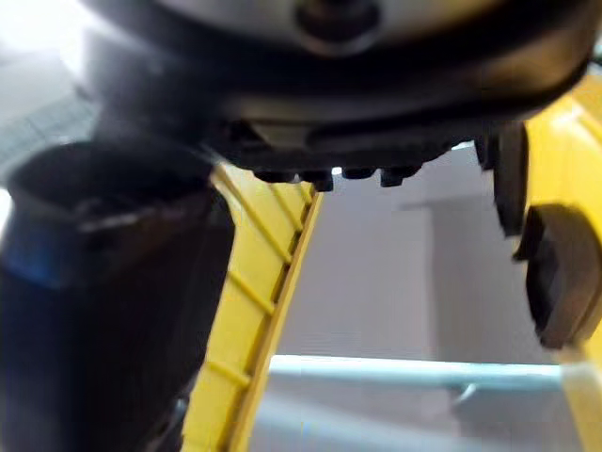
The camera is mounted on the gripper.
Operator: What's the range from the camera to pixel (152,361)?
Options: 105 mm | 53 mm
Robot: 53 mm
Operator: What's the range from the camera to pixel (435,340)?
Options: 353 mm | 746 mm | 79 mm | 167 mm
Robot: 746 mm
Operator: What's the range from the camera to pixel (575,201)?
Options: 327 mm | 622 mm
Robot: 327 mm
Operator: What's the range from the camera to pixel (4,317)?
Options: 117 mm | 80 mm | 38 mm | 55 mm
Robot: 38 mm
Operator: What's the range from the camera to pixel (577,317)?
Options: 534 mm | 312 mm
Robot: 312 mm
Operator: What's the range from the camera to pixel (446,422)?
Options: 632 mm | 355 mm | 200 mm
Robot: 632 mm
